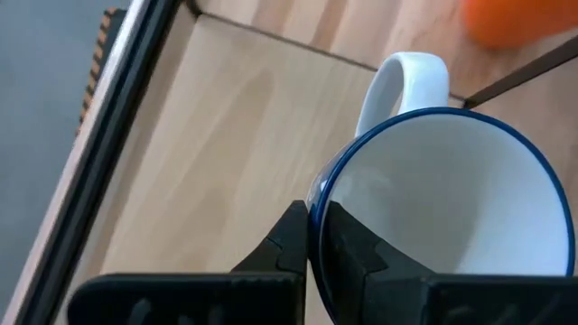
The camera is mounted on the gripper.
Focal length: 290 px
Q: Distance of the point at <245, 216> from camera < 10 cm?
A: no
